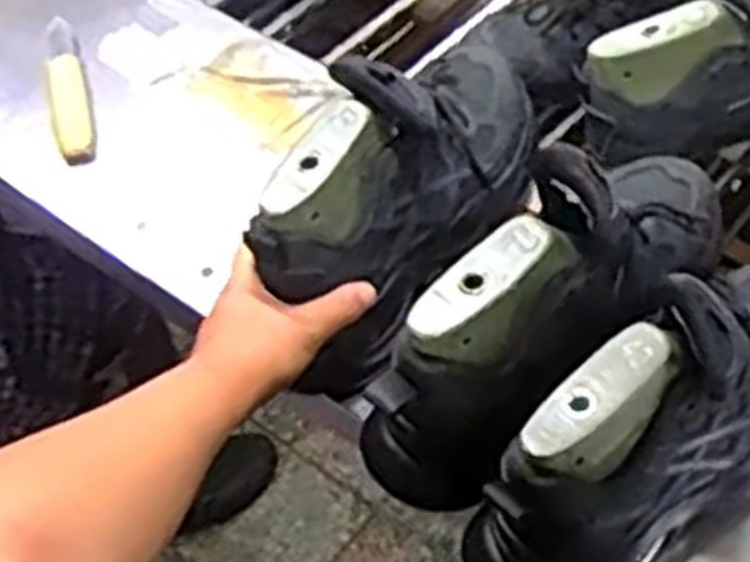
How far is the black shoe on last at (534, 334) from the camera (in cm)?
70.3
